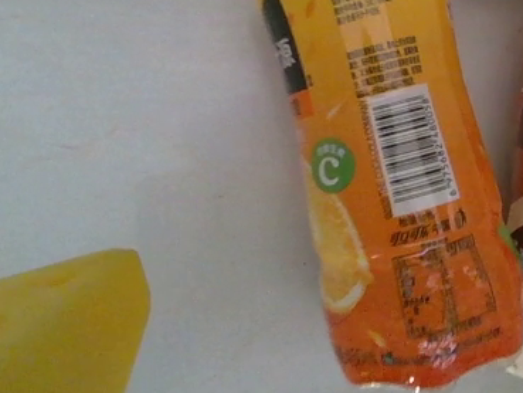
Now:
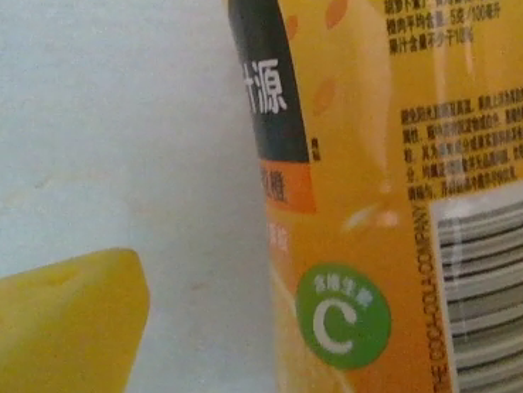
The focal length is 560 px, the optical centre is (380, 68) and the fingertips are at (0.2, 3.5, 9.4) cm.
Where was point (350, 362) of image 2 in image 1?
[338, 188]
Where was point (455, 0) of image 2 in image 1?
out of view
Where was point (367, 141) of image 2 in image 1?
[333, 70]
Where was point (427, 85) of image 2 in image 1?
[358, 39]
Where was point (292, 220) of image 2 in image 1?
[304, 122]
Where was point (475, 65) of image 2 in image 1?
[383, 26]
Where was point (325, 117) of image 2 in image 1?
[312, 62]
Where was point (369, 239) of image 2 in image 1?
[339, 121]
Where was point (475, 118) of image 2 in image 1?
[386, 53]
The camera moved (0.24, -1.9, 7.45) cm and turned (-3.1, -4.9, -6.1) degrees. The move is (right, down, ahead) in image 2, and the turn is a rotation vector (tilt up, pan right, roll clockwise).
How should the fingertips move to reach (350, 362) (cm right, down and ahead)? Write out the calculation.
In image 1: (338, 188)
Lens distortion: small
Corrected for the turn = (338, 188) rotated by (3.1, 4.9, 6.1) degrees = (375, 154)
Disparity in y = 154 - 362 = -208 px
Pixels from centre = 154 - 68 = 86 px
Depth = (focal length × move down - pixels from centre × move ahead) / disparity = (560 × (-1.9) - 86 × 7.45) / (-208) = (-1064 - 640.7) / (-208) = -1704.7 / (-208) = 8.2 cm
Right of the camera = (x - centre x) × depth / focal length = (350 - 380) × 8.2 / 560 = -0.4 cm
Down from the camera = (y - centre y) × depth / focal length = (362 - 68) × 8.2 / 560 = 4.3 cm
From the fingertips = (right, down, depth) - fingertips = (-0.4, 4.3, 8.2) - (0.2, 3.5, 9.4) = (-0.6, 0.8, -1.2) cm
If I closed now, would that point be between the fingertips? yes
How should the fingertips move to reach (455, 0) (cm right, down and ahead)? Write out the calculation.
In image 1: out of view, so can't triangulate
Depth by eye ≈ 7.7 cm
Right of the camera = (x - centre x) × depth / focal length = (455 - 380) × 7.7 / 560 = 1.0 cm
Down from the camera = (y - centre y) × depth / focal length = (0 - 68) × 7.7 / 560 = -0.9 cm
From the fingertips = (right, down, depth) - fingertips = (1.0, -0.9, 7.7) - (0.2, 3.5, 9.4) = (0.8, -4.4, -1.7) cm
If I closed now, would that point be between the fingertips? no
